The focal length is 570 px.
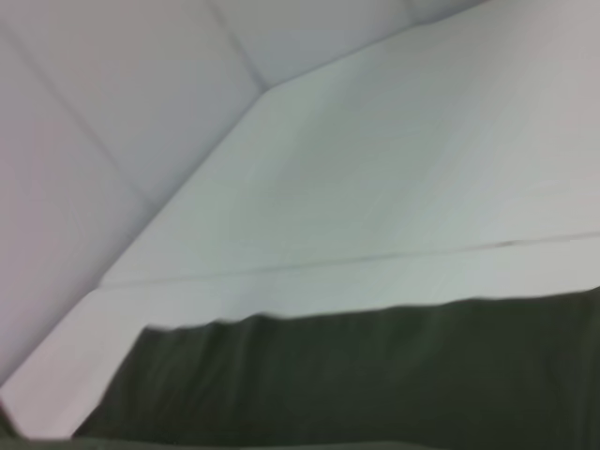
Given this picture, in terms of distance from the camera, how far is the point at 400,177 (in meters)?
0.639

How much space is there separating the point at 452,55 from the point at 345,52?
311mm

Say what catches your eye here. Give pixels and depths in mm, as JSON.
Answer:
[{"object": "shirt", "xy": [375, 375], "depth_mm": 424}, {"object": "wall", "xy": [94, 112], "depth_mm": 973}]

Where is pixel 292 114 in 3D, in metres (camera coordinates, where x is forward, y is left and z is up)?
(1.025, 0.022, 0.203)

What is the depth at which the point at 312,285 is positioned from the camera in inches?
22.48

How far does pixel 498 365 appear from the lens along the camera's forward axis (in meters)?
0.370

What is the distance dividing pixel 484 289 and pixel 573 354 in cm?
9.7

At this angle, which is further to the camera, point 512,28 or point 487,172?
point 512,28

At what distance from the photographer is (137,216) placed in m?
1.022

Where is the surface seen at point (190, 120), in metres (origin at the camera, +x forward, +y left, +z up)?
(1.109, 0.223, 0.209)

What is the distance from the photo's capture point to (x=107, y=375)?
669 mm

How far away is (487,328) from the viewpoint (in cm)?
40.0

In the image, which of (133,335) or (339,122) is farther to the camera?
(339,122)

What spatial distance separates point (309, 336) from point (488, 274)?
0.160m

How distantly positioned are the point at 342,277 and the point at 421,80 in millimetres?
394

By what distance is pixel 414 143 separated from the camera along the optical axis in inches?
26.85

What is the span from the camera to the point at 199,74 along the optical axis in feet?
3.688
